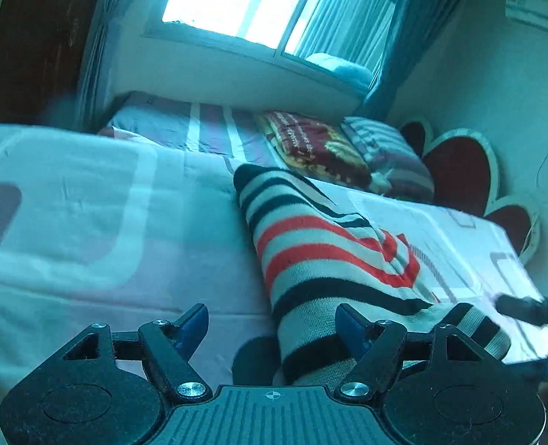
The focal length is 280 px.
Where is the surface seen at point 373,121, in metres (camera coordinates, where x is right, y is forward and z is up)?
(0.689, 1.772, 0.714)

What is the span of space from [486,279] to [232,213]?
2.084 ft

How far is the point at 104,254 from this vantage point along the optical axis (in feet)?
0.801

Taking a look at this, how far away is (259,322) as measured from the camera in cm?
25.2

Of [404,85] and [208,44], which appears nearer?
[208,44]

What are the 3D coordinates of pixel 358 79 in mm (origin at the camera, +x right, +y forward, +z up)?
(685, 2001, 1181)

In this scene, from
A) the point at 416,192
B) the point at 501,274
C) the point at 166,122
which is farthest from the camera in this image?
the point at 416,192

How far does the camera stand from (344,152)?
4.804 ft

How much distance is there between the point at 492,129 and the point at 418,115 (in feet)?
2.278

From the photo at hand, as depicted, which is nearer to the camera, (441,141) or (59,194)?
(59,194)

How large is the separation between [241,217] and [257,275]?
95mm

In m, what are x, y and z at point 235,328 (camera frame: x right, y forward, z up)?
(-0.035, 0.238, -0.096)

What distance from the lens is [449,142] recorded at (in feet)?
5.320

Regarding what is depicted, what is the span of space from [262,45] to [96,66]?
1.016 metres

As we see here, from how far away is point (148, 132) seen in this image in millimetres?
1077

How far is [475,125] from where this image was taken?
1.460m

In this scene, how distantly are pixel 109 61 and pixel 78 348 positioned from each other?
1.607m

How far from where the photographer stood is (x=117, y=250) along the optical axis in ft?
0.833

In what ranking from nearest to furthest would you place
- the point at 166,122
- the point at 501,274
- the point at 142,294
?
the point at 142,294 → the point at 501,274 → the point at 166,122

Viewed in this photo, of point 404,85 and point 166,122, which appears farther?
point 404,85

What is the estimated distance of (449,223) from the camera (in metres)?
0.682

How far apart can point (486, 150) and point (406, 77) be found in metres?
0.851

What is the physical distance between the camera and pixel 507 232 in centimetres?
120.4
